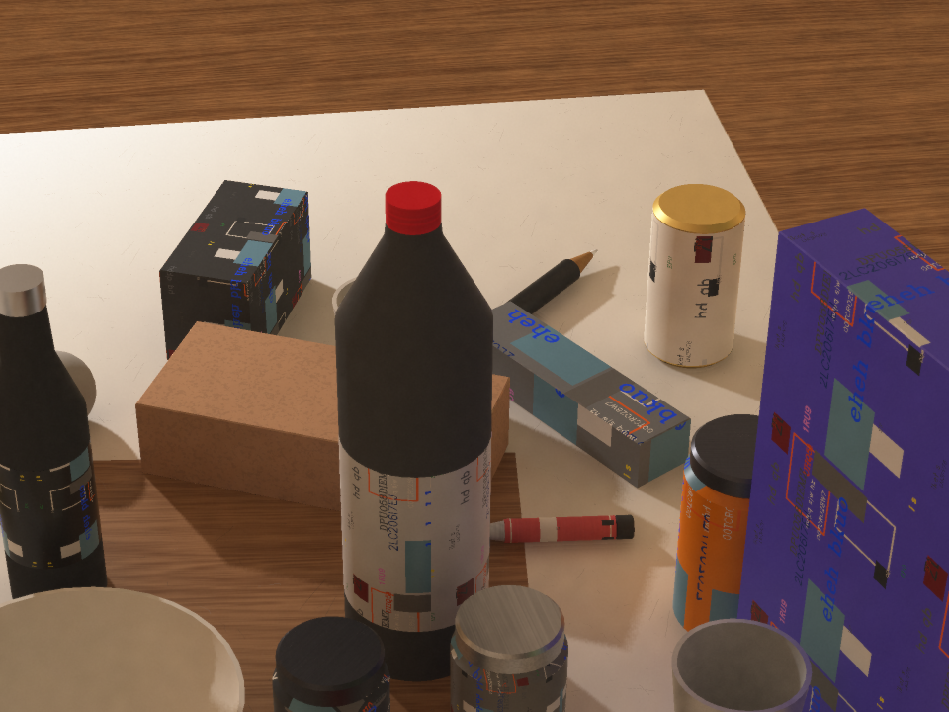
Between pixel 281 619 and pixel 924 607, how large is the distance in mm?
426

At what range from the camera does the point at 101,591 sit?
1.239 m

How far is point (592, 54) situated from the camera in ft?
11.305

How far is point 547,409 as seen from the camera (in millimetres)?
1456

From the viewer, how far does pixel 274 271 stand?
1523mm

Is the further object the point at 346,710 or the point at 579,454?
the point at 579,454

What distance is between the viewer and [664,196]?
1.487 meters

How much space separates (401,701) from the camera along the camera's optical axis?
4.050ft

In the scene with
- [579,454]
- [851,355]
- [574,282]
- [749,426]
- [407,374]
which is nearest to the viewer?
[851,355]

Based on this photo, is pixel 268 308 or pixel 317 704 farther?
pixel 268 308

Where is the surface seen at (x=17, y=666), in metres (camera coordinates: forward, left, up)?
(1.229, 0.270, -0.183)

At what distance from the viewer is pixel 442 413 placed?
1140 millimetres

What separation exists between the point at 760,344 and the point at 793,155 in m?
1.668

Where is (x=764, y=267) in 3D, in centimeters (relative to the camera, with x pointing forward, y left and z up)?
(163.9, -22.9, 7.0)

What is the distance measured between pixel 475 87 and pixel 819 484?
2297 millimetres

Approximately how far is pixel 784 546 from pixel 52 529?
43.7 cm

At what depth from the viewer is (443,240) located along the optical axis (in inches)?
44.14
